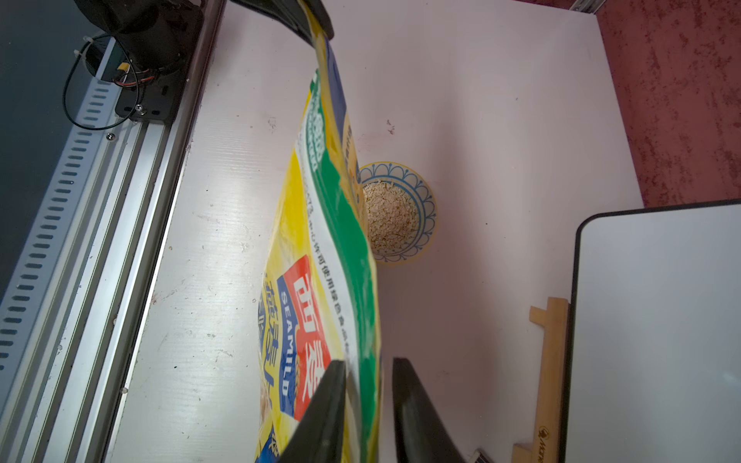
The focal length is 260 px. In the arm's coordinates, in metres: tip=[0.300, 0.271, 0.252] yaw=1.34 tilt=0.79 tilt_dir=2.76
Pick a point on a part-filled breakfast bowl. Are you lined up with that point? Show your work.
Part-filled breakfast bowl: pixel (400, 201)
Spot straight below the gripper: (367, 374)
Gap right in the image ≈ 0.071 m
Gap up in the image ≈ 0.151 m
Image right, in the arm's axes = (cos(yaw), sin(yaw)) = (cos(1.34), sin(1.34)) = (0.229, 0.973)
Image up, in the arm's axes = (-sin(yaw), cos(yaw)) = (-0.973, 0.229)
Move = gap right × image right + gap up × image up = 0.071 × (0.229, 0.973) + 0.151 × (-0.973, 0.229) = (-0.131, 0.104) m
New position = tip + move = (0.300, 0.271) + (-0.131, 0.104) = (0.169, 0.375) m
Distance to move = √((-0.131)² + 0.104²) = 0.167 m
Lined up (within 0.02 m)? 0.167 ≥ 0.02, so no
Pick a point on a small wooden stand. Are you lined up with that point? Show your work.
Small wooden stand: pixel (544, 449)
Spot straight below the gripper: (367, 374)
Gap right in the image ≈ 0.210 m
Gap up in the image ≈ -0.100 m
Image right, in the arm's axes = (cos(yaw), sin(yaw)) = (cos(1.34), sin(1.34)) = (0.229, 0.973)
Image up, in the arm's axes = (-sin(yaw), cos(yaw)) = (-0.973, 0.229)
Move = gap right × image right + gap up × image up = 0.210 × (0.229, 0.973) + (-0.100) × (-0.973, 0.229) = (0.145, 0.181) m
New position = tip + move = (0.300, 0.271) + (0.145, 0.181) = (0.445, 0.452) m
Distance to move = √(0.145² + 0.181²) = 0.232 m
Lined up (within 0.02 m)? 0.232 ≥ 0.02, so no
